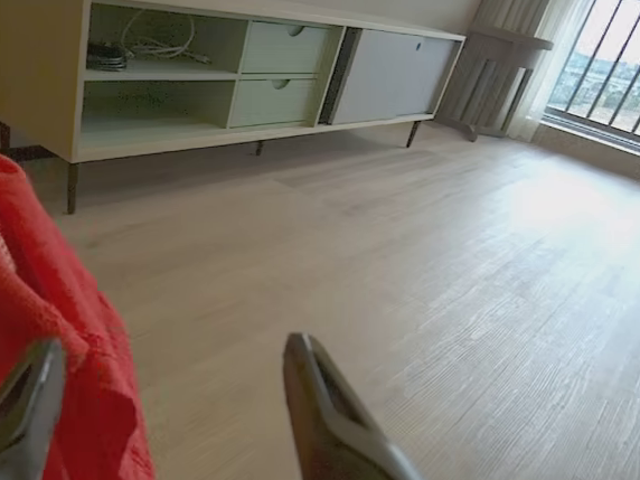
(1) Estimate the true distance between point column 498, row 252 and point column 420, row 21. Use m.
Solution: 1.61 meters
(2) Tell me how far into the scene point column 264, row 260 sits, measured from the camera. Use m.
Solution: 1.37 meters
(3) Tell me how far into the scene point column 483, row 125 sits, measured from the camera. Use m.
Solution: 3.50 meters
